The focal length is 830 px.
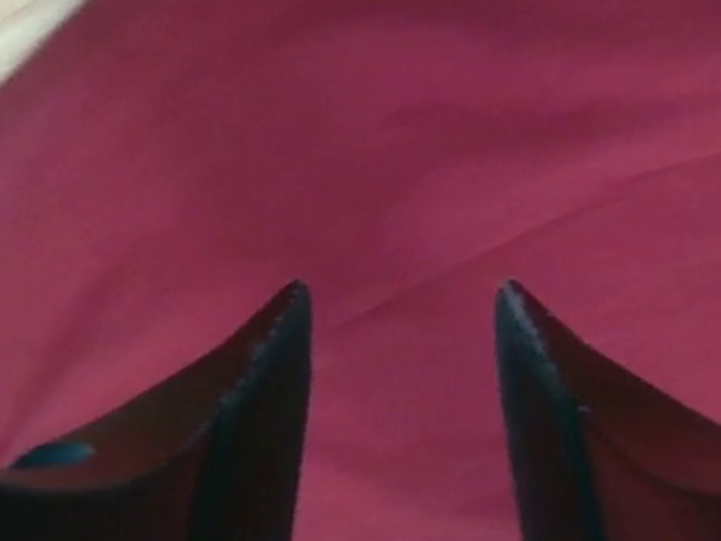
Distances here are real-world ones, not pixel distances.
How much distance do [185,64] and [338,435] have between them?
0.140m

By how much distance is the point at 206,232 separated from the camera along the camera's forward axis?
0.848 ft

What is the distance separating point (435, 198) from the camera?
238mm

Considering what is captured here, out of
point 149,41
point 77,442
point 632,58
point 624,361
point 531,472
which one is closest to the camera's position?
point 77,442

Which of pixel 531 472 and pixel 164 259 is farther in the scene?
pixel 164 259

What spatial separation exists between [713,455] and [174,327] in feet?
0.752

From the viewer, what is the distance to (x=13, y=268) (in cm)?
28.0

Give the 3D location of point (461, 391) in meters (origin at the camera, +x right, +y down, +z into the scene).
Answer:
(0.034, 0.039, 0.275)

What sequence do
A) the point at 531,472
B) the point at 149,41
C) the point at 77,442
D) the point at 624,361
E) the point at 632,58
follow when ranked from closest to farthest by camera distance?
1. the point at 77,442
2. the point at 531,472
3. the point at 632,58
4. the point at 149,41
5. the point at 624,361

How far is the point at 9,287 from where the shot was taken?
28.5 centimetres

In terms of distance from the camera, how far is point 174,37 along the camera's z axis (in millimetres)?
225

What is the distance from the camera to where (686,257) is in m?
0.234

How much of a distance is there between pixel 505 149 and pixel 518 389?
116mm

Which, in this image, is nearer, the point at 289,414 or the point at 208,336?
the point at 289,414

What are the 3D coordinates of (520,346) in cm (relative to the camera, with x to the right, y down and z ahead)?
(2.3, 1.1, 11.9)

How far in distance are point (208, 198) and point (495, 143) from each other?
88 millimetres

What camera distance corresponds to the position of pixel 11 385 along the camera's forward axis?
0.311 meters

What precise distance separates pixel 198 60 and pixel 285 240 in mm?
61

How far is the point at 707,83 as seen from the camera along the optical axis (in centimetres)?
20.6

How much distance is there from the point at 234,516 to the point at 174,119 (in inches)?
6.69

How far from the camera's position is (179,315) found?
0.279 m

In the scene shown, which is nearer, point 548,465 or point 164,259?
point 548,465

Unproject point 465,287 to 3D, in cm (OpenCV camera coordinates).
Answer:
(3.2, 0.5, 25.3)
